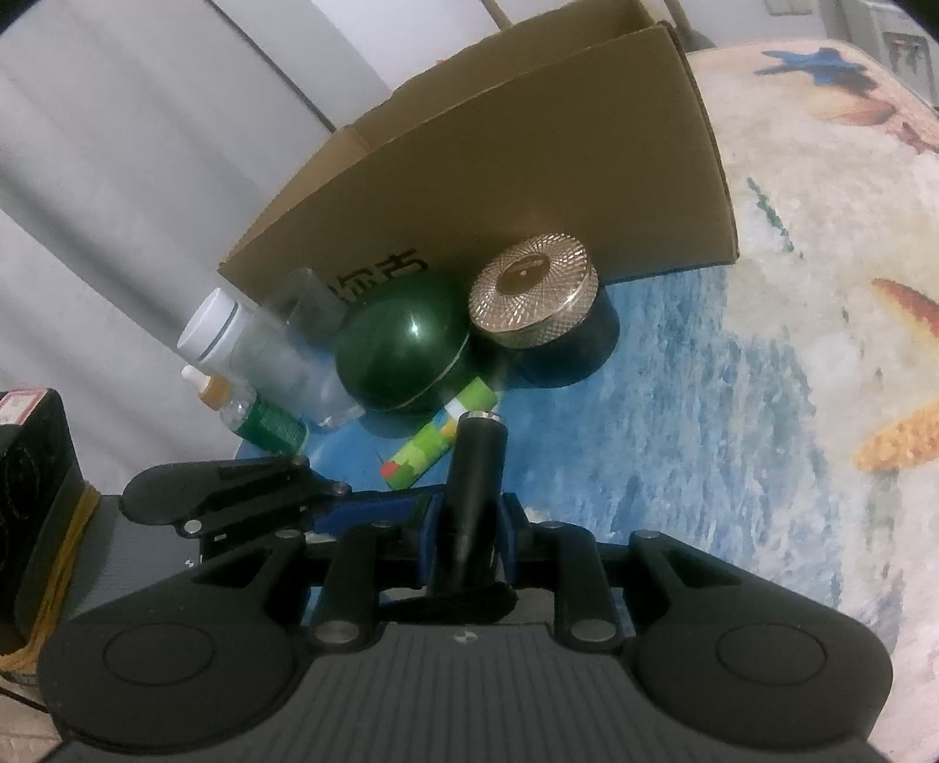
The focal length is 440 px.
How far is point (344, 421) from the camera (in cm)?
26.6
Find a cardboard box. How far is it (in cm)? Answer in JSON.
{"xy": [572, 120], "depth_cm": 13.7}
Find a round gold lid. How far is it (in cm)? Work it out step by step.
Location: (539, 287)
Edges: (474, 323), (591, 262)
Apparent size = sqrt((591 - 474)**2 + (323 - 262)**2) = 132 px
Real size ~ 5.4 cm
Depth = focal length * real size / apparent size = 440 * 5.4 / 132 = 18.0 cm
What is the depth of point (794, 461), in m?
0.12
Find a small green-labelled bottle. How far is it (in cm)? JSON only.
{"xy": [252, 417], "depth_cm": 25.5}
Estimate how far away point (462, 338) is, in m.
0.20
